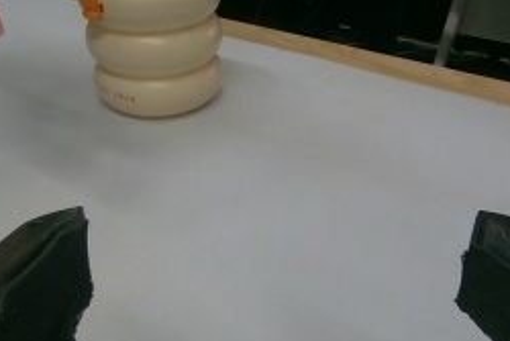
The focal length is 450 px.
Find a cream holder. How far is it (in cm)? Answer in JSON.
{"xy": [147, 1], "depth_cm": 28.0}
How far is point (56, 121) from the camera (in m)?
0.340
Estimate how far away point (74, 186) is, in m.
0.279
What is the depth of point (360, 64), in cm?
46.4
